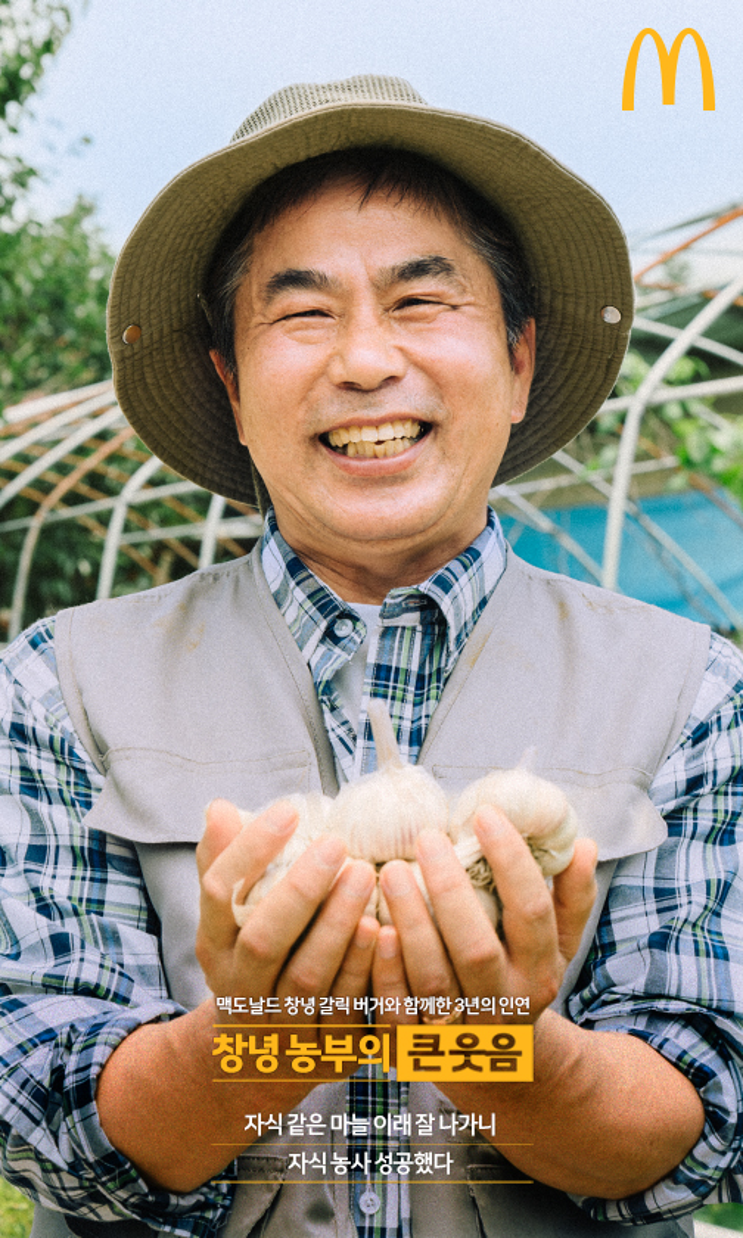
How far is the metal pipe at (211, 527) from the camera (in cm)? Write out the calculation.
Opposite edges: (218, 495), (203, 568)
True span ≈ 35.5 cm
Apparent span = √((218 − 203)² + (568 − 495)²) = 75 px
Focal length ≈ 1120 px
Distance = focal length × true span / apparent span = 1120 × 35.5 / 75 = 530.1 cm
